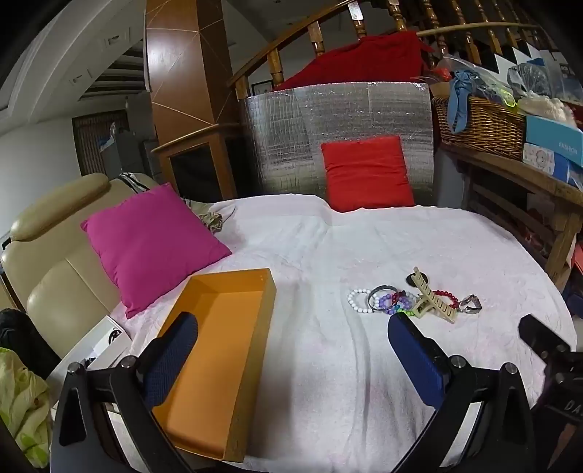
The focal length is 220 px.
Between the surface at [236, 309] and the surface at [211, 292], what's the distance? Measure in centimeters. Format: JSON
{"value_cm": 10.1}

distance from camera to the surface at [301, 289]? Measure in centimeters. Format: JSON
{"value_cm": 48.9}

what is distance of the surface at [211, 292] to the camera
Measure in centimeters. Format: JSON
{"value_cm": 51.3}

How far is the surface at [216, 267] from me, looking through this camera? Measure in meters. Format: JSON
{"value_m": 0.642}

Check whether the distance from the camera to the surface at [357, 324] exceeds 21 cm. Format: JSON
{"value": true}

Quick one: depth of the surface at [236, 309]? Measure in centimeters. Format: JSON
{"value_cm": 45.4}

